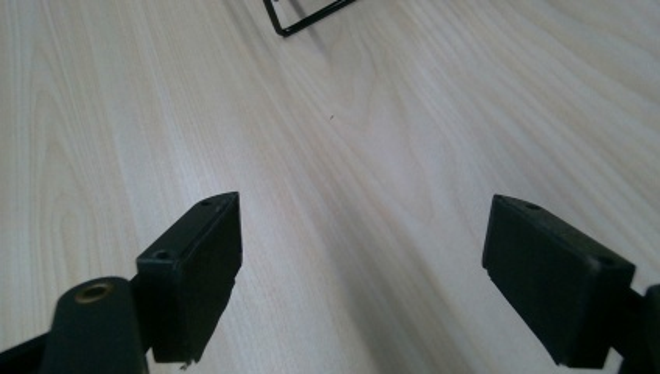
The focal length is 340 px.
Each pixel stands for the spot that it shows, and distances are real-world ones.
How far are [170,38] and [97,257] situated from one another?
140 mm

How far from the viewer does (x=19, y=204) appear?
192 mm

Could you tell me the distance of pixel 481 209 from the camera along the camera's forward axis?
15.2 centimetres

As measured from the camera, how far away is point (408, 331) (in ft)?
0.461

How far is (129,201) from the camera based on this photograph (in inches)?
7.13

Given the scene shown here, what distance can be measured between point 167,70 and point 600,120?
23.4 centimetres

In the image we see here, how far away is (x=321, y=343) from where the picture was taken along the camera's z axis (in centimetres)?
14.4

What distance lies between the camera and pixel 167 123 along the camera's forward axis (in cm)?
19.4

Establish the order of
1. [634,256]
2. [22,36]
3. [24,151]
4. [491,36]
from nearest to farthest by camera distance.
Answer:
1. [634,256]
2. [491,36]
3. [24,151]
4. [22,36]

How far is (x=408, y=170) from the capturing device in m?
0.163

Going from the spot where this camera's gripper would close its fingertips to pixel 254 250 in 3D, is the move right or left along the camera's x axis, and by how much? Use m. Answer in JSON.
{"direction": "left", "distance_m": 0.045}

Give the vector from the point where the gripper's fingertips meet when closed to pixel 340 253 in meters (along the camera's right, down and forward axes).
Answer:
(-0.004, 0.024, 0.043)

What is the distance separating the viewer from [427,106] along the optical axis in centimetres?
17.2

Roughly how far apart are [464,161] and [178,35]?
190 mm

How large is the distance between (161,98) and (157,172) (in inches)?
1.88

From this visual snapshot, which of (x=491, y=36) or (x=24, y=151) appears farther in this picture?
(x=24, y=151)

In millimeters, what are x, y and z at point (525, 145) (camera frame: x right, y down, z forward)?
(91, -19, 157)

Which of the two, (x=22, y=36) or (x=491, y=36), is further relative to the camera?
(x=22, y=36)

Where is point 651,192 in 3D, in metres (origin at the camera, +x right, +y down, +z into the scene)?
(0.136, 0.002, 0.142)

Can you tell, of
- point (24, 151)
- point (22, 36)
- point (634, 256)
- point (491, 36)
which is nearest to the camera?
point (634, 256)

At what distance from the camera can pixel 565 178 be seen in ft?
0.491

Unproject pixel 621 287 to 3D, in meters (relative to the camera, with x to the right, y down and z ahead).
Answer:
(0.054, 0.019, 0.062)

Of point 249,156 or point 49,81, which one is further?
point 49,81

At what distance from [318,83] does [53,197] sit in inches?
6.40

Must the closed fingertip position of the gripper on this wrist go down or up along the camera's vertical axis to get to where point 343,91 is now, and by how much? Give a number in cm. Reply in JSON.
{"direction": "up", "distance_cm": 5.8}

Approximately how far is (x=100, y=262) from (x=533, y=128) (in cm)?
22.4

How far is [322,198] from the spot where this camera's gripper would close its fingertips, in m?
0.054
